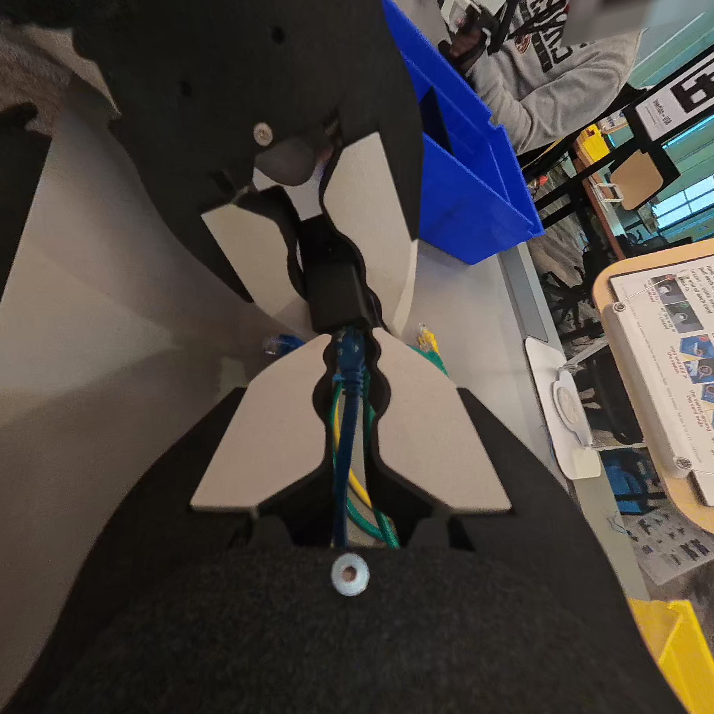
From where this photo was taken, how far away is the spot at <8, 188>?
[1] 6.6 inches
[2] 11.6 inches
[3] 35.6 inches
[4] 20.3 inches
Answer: 1
Assess if the spot at <245, 206> is at a larger distance from the camera than the spot at <549, 330>.
[1] No
[2] Yes
Answer: 1
What's the 3D distance the spot at <549, 330> to the spot at <8, 188>?
[1] 266.3 inches
[2] 126.9 inches
[3] 60.5 inches
[4] 28.8 inches
Answer: 4
How far is the spot at <67, 590> from me, looking through this camera?
[1] 2.6 inches
[2] 5.0 inches
[3] 0.7 inches
[4] 1.4 inches
Answer: 2
Can you see whether the spot at <326, 436> or the spot at <564, 108> is farther from the camera?
[1] the spot at <326, 436>
[2] the spot at <564, 108>
Answer: 2
Say the depth of the spot at <697, 502>.
[1] 8.4 inches
[2] 13.2 inches
Answer: 2
